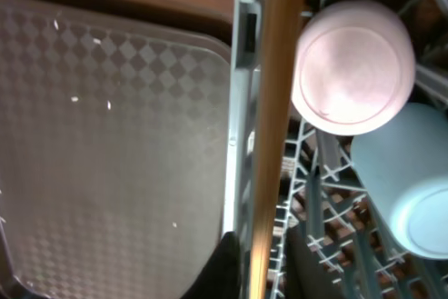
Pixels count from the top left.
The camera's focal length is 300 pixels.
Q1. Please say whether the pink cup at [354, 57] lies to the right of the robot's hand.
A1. Yes

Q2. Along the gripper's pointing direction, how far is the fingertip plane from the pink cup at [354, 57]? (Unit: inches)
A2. 2.4

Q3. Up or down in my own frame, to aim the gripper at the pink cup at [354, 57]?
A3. up

